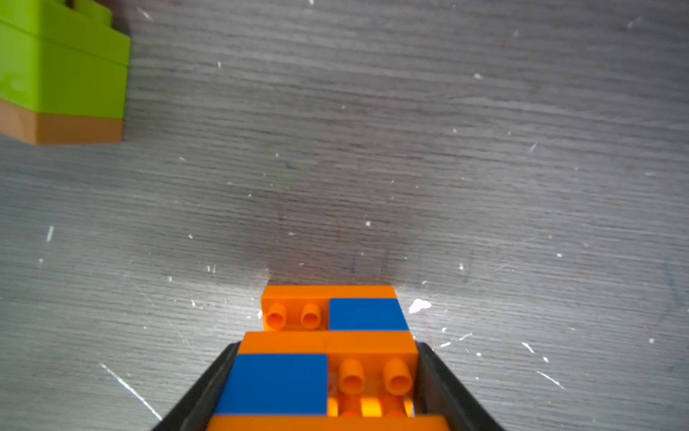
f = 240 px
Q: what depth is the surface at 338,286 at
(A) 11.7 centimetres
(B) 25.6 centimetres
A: A
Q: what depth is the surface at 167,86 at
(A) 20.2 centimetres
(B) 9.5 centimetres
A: B
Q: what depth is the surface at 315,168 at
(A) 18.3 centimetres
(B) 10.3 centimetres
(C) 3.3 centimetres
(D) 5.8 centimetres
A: B
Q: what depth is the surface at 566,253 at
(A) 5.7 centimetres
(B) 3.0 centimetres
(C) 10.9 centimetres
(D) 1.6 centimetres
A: C
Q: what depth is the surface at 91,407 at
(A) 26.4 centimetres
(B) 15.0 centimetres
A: B
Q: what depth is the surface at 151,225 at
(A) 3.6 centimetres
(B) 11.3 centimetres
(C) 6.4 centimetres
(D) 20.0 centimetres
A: B
